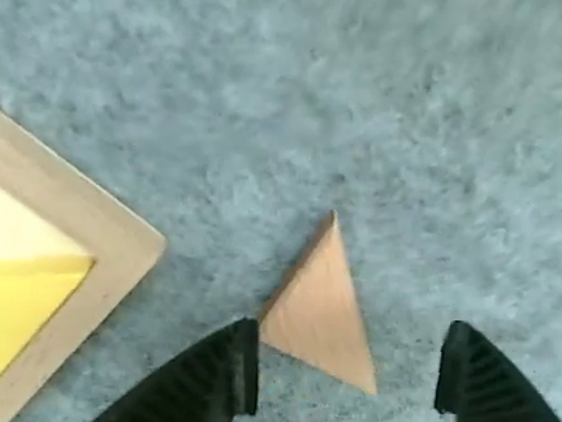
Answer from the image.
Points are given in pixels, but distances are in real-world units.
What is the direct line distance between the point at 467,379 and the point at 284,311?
4.7 cm
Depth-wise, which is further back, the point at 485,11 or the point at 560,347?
the point at 560,347
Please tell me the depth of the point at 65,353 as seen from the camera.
13.9 cm
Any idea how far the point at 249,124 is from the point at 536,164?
6.0 cm
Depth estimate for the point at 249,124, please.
12.2 cm
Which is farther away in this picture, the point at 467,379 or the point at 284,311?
the point at 284,311
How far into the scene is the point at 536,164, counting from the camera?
12.1 cm
